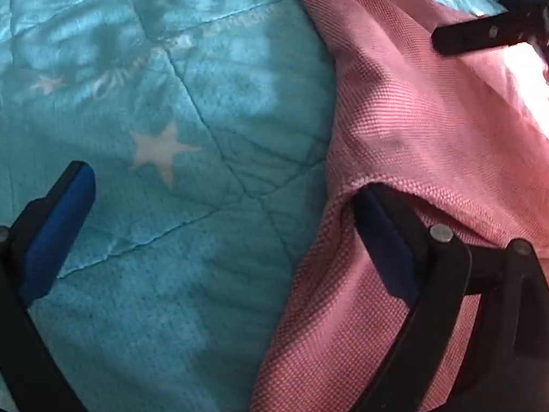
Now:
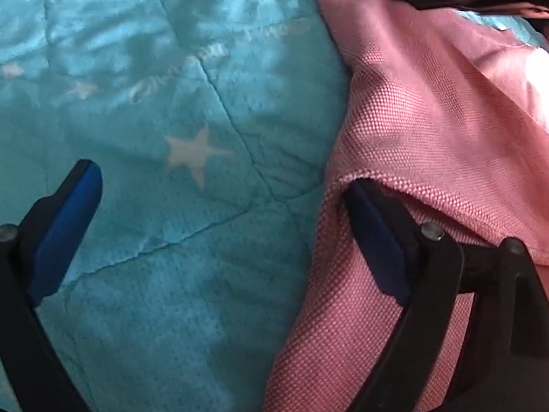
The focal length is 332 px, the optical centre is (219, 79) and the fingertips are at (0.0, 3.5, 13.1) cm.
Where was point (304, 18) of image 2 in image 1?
[277, 4]
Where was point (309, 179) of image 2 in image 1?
[285, 174]
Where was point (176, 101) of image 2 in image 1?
[141, 95]
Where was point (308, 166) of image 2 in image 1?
[284, 161]
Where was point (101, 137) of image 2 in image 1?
[65, 134]
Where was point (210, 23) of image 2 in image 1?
[177, 13]
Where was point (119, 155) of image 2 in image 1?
[84, 153]
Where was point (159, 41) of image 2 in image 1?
[125, 31]
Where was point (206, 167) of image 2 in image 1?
[174, 164]
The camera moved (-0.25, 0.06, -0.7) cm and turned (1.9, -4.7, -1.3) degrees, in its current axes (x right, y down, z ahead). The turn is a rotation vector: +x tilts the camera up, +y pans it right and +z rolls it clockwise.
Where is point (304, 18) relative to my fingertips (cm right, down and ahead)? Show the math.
In image 1: (277, 4)
Lens distortion: small
With the camera's turn undone = (277, 4) rotated by (-1.9, 4.7, 1.3) degrees = (307, 16)
Parallax in x = 307 - 304 = 3 px, too small to triangulate
Depth by eye: about 19.9 cm
Right of the camera: about 5.3 cm
Down from the camera: about -3.8 cm
Offset = (right, down, depth) - fingertips = (5.3, -3.8, 19.9) - (0.0, 3.5, 13.1) = (5.3, -7.3, 6.8) cm
Between the fingers? no
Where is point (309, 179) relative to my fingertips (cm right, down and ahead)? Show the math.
In image 1: (285, 174)
Lens distortion: too large to triangulate
Depth by eye: about 12.4 cm
Right of the camera: about 3.6 cm
Down from the camera: about 4.0 cm
Offset = (right, down, depth) - fingertips = (3.6, 4.0, 12.4) - (0.0, 3.5, 13.1) = (3.6, 0.5, -0.7) cm
Between the fingers? maybe
